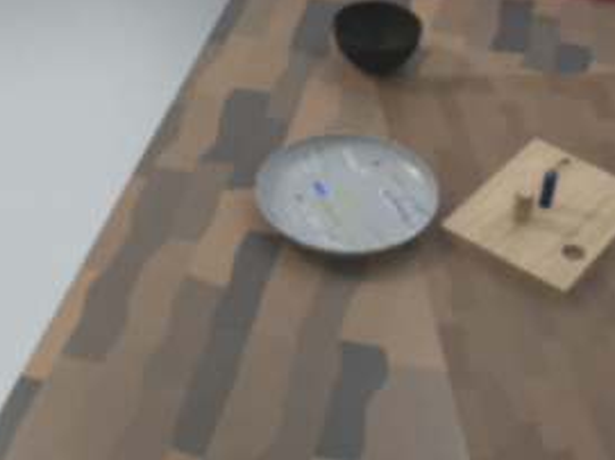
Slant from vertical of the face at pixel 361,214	90°
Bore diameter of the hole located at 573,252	22 mm
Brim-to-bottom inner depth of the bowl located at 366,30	45 mm
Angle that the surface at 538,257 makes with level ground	0°
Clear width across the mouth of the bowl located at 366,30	93 mm
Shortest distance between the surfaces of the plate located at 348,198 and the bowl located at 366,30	113 mm
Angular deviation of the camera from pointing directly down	47°
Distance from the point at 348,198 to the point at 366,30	269 mm
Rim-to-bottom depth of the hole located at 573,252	10 mm
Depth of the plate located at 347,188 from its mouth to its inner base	20 mm
